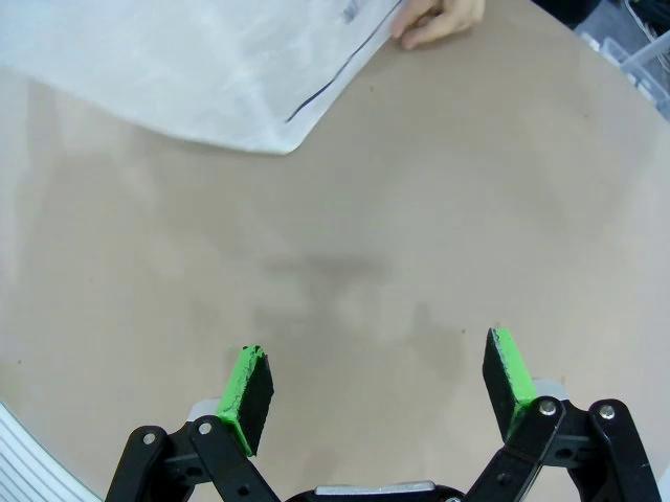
(1) Looking at this photo, what's the depth of the point at (440,209) in cm? Leave out the unit.
Solution: 26.2
(2) Looking at this photo, what's the depth of the point at (639,241) in cm? Leave out the unit.
Solution: 25.6
(3) Looking at this photo, what's the depth of the point at (557,291) in cm? Leave out the unit.
Solution: 25.2
(4) Looking at this photo, what's the depth of the point at (600,325) in cm? Leave out the unit.
Solution: 24.7
